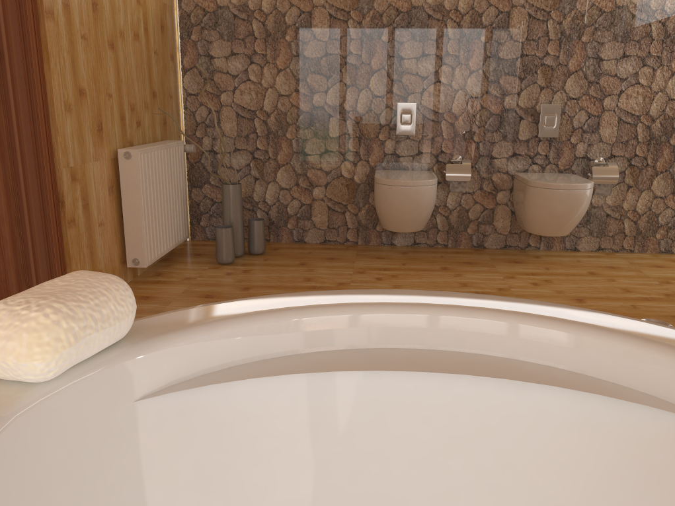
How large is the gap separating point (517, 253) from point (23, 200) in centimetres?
282

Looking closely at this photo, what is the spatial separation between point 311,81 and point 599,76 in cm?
175

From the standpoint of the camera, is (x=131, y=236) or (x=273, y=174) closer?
(x=131, y=236)

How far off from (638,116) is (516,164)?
77 centimetres

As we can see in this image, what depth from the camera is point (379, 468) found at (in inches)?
29.7

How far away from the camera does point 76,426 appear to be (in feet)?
1.80

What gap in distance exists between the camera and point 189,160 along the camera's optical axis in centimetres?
387

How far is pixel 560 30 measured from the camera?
11.5ft

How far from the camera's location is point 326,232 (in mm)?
3921

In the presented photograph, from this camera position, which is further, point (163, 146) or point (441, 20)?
point (441, 20)

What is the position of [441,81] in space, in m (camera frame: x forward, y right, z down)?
(3.62, 0.65, -1.06)

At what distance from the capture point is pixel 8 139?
229cm

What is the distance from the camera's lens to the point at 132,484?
24.0 inches

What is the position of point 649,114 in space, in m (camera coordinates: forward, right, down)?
(3.58, 1.90, -0.84)

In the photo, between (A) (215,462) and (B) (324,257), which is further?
(B) (324,257)

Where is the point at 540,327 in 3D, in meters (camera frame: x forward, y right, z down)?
(0.70, 0.24, 0.09)

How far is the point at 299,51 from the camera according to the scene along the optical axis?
144 inches

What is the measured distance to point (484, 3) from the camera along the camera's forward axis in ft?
11.5

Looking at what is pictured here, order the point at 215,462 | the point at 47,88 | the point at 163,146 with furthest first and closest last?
1. the point at 163,146
2. the point at 47,88
3. the point at 215,462

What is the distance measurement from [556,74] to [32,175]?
2.93 meters

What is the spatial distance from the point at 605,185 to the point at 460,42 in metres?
1.24

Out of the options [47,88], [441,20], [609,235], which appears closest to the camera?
[47,88]

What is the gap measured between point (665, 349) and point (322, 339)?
38cm
